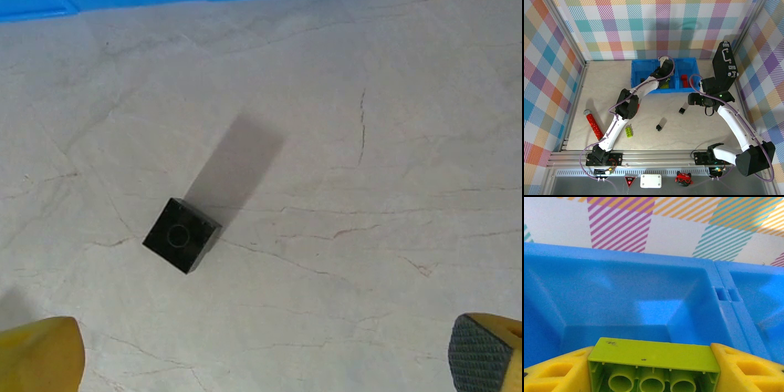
Operator: tcp to the small black lego at 182,234 along the approach axis, how far
Tell me briefly.
Robot: Still 14.0 centimeters.
Operator: How far does the small black lego at 182,234 sit to either side of the jaws? Tell me briefly.
Robot: 4.7 centimeters left.
